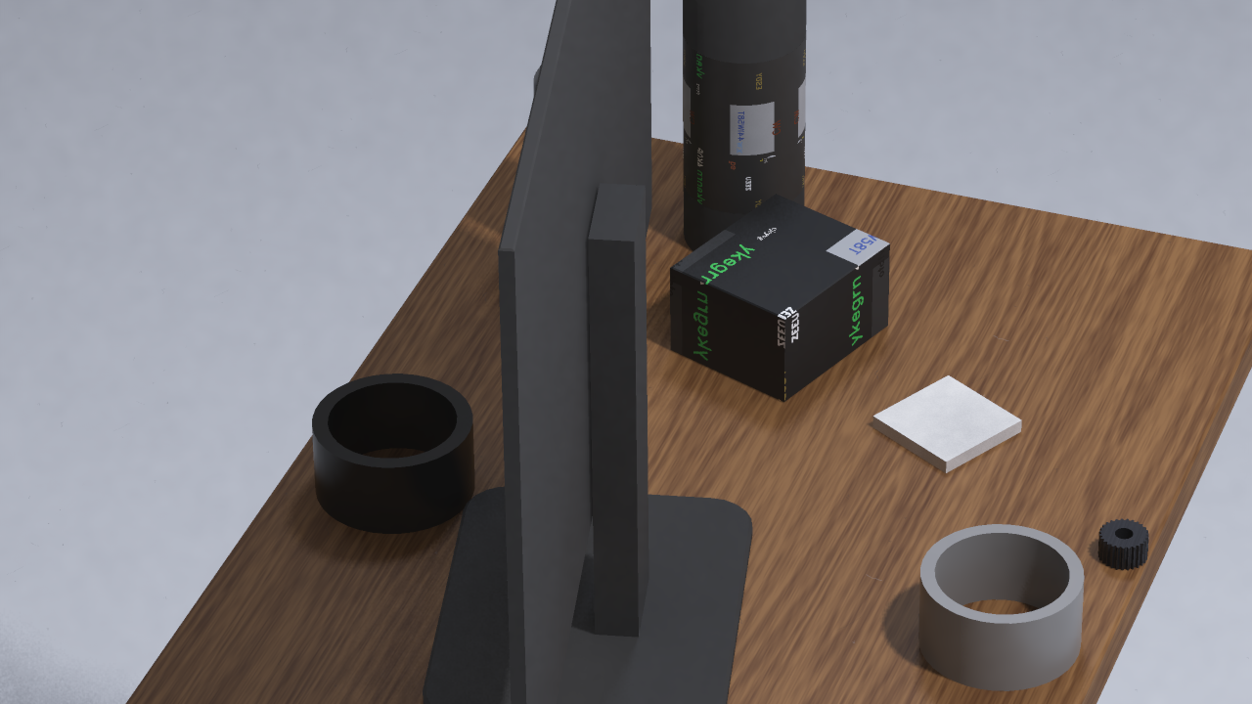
From the viewpoint of this photo, the box near x=780, y=297 is 323 centimetres away.
The additional distance from the camera to the surface at x=855, y=47, beyond the surface at x=642, y=526, is 224 centimetres.
The segment joining the box near x=780, y=297 and the tile near x=947, y=423 has a length of 13 centimetres.
The range from the camera to the gear near x=1123, y=545 is 311 centimetres.
The tile near x=947, y=423 has a depth from the camera of 322 centimetres.
